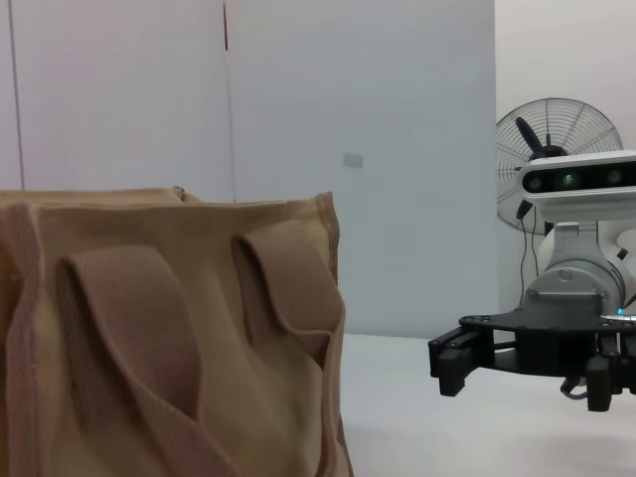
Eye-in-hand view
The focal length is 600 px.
* **the surface at 394,63 camera range:** 932 mm
* **range to the surface at 455,63:** 894 mm
* **nearest pick (the surface at 466,187, the surface at 519,411):** The surface at 519,411
* **depth order the surface at 218,67 vs the surface at 158,165 - farther:** The surface at 218,67
* **the surface at 470,39 distance from lens:** 885 mm
* **line length the surface at 394,63 to the surface at 455,63:** 94 mm
